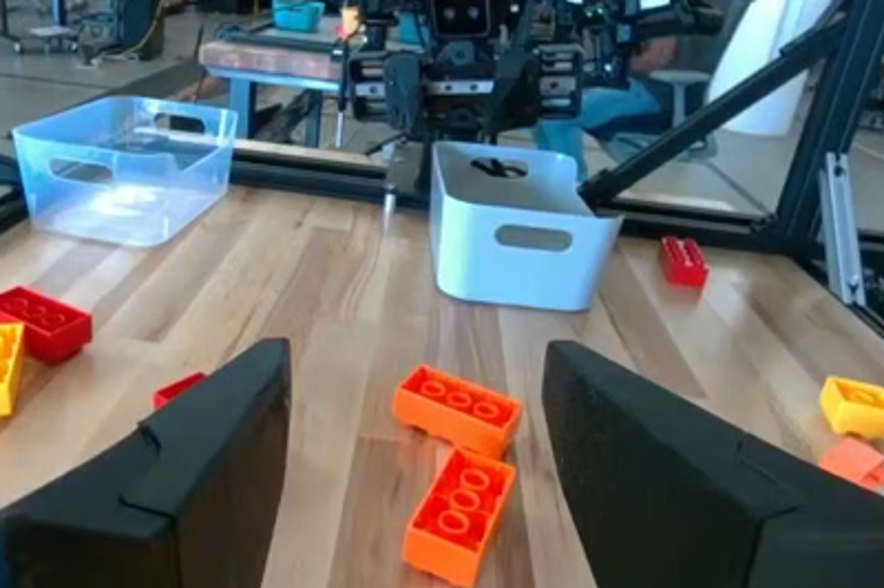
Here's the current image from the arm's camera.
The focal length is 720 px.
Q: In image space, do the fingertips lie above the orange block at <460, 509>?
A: Yes.
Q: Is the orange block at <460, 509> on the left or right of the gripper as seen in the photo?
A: Right.
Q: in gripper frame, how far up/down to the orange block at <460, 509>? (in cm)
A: Down: 16.0 cm.
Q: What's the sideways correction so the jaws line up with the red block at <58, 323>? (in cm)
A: Left: 19.7 cm.
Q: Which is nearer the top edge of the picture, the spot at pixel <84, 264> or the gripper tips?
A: The spot at pixel <84, 264>.
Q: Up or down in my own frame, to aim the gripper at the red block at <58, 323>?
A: Down.
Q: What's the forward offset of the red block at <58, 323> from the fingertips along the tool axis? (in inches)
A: 11.5 in.
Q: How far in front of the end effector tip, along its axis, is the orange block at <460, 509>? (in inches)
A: 6.4 in.
